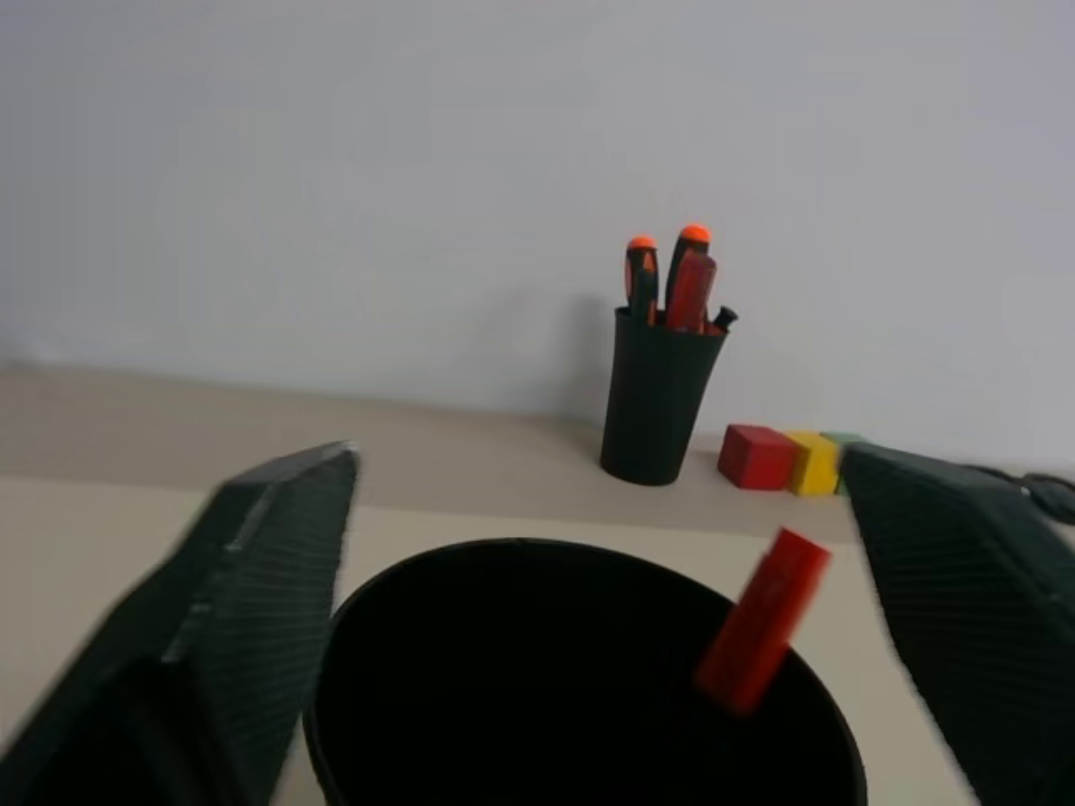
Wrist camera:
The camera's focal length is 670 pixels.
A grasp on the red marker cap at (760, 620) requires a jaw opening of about 0.5 inches.
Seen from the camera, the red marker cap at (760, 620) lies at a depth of 5.1 inches.
